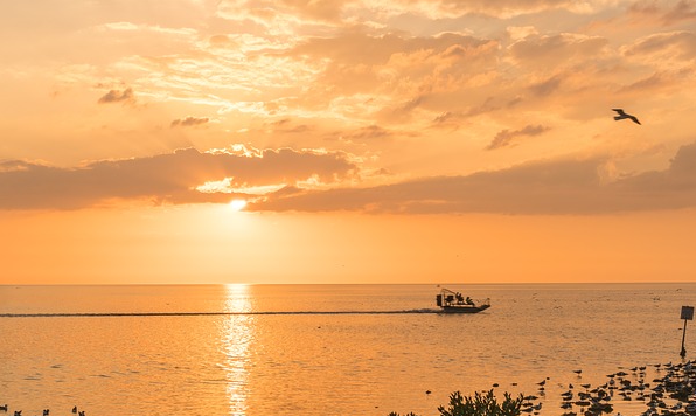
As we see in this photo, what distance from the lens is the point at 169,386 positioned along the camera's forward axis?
6102 cm

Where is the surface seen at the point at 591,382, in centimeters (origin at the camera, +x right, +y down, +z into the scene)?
(1555, 1118, 5875)

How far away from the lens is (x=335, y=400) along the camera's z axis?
5226 cm

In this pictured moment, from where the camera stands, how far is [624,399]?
4885cm

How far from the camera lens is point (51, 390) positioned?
57.5m

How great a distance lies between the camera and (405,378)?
2499 inches

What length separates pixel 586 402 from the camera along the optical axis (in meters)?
47.5

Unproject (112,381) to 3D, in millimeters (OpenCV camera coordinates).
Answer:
(-15903, 11837, 63912)

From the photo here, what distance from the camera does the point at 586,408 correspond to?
147ft

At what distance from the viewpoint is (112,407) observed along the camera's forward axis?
49.9 m

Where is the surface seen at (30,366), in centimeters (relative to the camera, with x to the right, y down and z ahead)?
(-2513, 1268, 7529)

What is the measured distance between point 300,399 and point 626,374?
2341 centimetres

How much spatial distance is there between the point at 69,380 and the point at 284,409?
22.4 meters

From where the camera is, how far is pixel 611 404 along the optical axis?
152 feet
